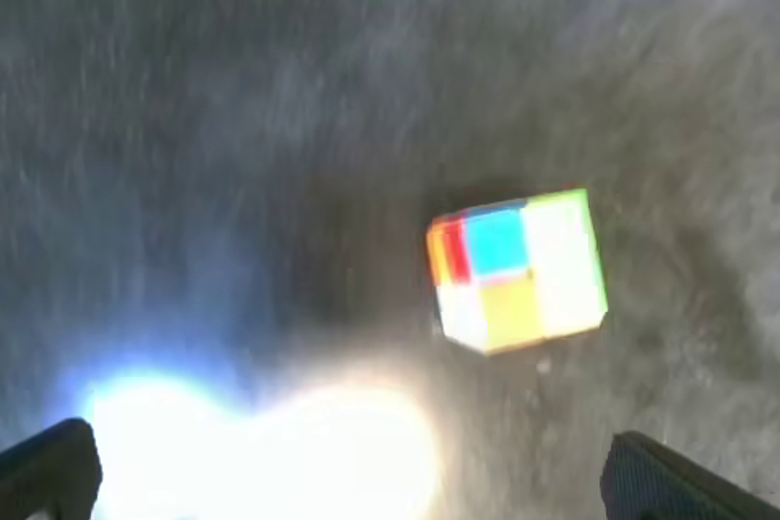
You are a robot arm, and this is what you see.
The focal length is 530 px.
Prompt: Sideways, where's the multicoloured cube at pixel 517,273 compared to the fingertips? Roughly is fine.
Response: Right 6 cm.

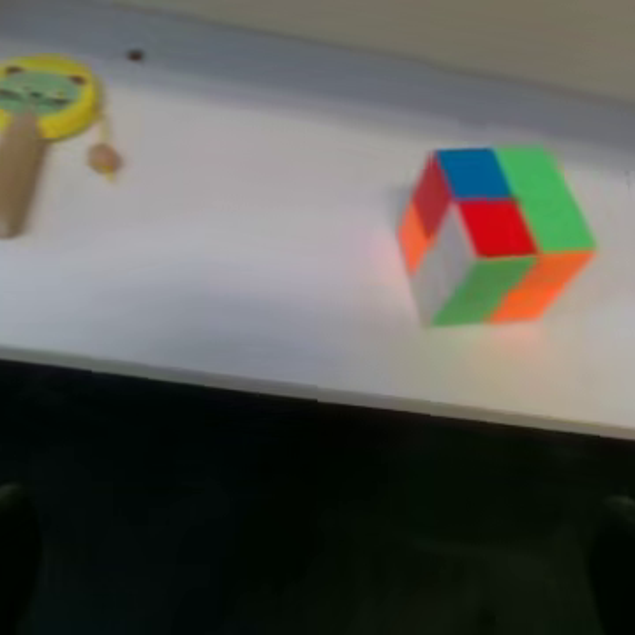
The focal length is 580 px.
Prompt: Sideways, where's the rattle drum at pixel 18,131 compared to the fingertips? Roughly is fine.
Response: Left 13 cm.

